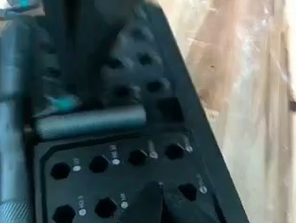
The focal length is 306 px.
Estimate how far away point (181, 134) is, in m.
0.134
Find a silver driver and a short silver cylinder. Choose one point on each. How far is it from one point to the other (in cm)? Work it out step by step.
Silver driver: pixel (11, 165), depth ≈ 12.3 cm
Short silver cylinder: pixel (91, 121), depth ≈ 13.5 cm
Gap across the image ≈ 3.6 cm
Depth gap = 13.5 − 12.3 = 1.2 cm
Distance = √(gap across the image² + depth gap²) = √(3.6² + 1.2²) = 3.8 cm
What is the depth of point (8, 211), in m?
0.113
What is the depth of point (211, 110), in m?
0.178
